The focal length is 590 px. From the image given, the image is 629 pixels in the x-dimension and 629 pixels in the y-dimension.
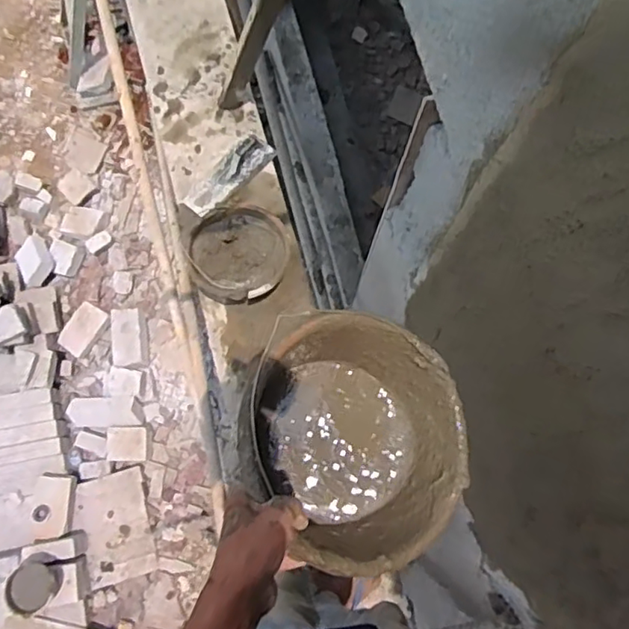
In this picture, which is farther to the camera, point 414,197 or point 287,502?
point 414,197

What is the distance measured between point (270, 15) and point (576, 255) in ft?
3.460

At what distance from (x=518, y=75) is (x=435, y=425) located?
46.1cm

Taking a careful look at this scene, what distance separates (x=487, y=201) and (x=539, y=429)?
35.7 cm

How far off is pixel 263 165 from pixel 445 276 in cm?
75.4

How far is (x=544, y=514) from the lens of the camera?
0.944 metres

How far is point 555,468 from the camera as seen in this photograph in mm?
876

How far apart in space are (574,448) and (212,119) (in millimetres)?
1374

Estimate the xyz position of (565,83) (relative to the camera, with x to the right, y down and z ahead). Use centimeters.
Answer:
(26.6, -24.4, 62.2)

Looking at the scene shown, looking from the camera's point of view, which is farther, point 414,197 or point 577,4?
point 414,197

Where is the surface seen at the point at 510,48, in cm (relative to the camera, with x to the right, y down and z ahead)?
(25.3, -34.3, 76.0)

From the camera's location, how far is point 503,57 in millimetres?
784

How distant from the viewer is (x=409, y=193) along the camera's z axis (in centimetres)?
143.0

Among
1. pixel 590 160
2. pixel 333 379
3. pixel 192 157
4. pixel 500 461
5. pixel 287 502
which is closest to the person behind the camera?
pixel 287 502

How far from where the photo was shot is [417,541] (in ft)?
1.959

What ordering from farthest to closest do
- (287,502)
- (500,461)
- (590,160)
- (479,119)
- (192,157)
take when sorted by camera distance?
(192,157)
(500,461)
(479,119)
(590,160)
(287,502)

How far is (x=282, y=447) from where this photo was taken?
2.234 ft

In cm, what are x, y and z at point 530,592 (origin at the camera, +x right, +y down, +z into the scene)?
(42.7, 54.9, 116.1)

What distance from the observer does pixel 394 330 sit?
626 millimetres

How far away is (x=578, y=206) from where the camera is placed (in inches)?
24.98

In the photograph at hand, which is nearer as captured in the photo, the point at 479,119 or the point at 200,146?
the point at 479,119

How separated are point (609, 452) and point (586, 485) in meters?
0.114

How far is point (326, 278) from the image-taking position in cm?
243.8
